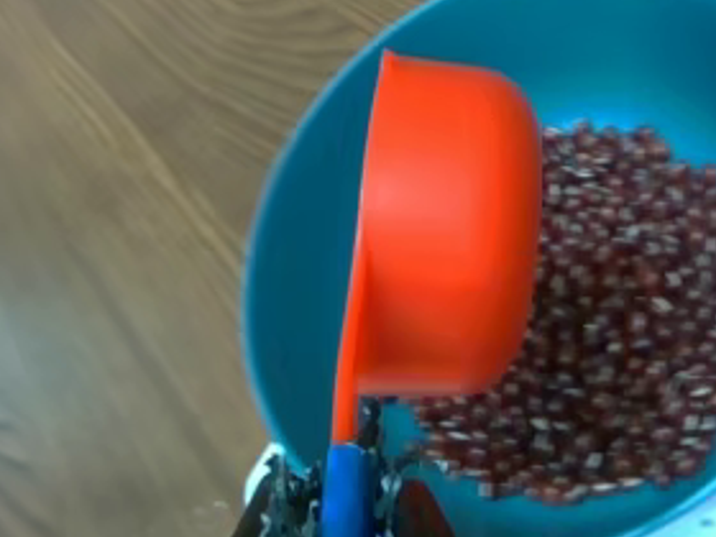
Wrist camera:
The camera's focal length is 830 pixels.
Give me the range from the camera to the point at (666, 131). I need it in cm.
Approximately 26.1 cm.
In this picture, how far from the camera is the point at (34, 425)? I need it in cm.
Approximately 44.9 cm.
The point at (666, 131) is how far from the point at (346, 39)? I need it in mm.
Approximately 211 mm.
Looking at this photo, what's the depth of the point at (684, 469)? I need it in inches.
Approximately 8.6 in.
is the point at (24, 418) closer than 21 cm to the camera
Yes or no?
No.
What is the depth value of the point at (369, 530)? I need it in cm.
Approximately 8.3 cm.
